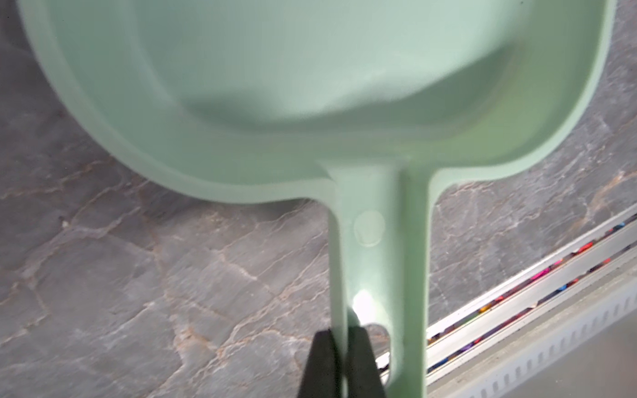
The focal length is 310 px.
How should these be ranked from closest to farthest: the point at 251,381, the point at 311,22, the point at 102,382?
1. the point at 311,22
2. the point at 102,382
3. the point at 251,381

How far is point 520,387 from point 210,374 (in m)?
0.265

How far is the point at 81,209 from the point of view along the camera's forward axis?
0.339ft

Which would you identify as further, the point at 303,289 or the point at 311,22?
the point at 303,289

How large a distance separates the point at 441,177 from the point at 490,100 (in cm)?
4.8

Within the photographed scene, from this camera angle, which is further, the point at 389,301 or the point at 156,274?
the point at 156,274

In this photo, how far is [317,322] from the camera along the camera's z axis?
0.159 metres

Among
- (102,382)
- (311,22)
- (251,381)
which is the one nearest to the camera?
(311,22)

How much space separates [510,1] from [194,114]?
4.34 inches

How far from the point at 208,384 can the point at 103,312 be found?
6.3cm

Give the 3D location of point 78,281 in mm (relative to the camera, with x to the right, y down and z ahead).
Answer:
(-84, 27, 116)

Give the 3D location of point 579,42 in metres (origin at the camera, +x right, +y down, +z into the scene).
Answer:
(0.079, -0.045, 0.086)

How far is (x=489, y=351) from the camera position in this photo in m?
0.229

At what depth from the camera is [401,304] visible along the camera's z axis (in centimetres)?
9.6

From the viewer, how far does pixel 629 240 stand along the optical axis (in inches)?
8.51

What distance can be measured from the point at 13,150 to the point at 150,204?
37 mm

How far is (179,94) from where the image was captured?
9.0 cm

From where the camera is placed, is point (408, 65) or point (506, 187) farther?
point (506, 187)

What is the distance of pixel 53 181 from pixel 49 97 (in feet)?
0.080

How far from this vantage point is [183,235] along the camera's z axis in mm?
117

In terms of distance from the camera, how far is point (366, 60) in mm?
98

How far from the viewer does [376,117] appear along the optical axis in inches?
4.13

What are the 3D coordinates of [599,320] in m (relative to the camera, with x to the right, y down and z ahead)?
(0.237, 0.095, 0.255)
